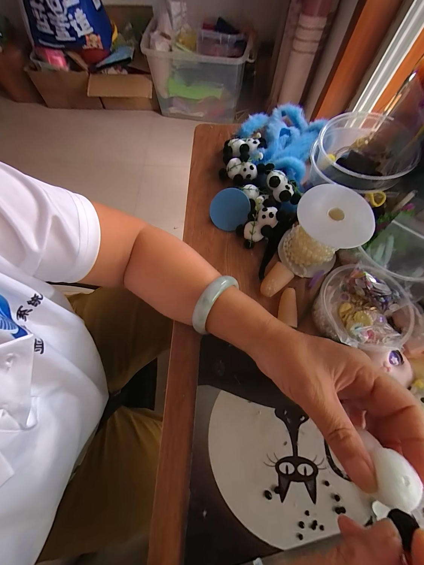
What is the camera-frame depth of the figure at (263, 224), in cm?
29.7
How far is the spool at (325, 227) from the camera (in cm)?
26.6
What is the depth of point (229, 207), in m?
0.308
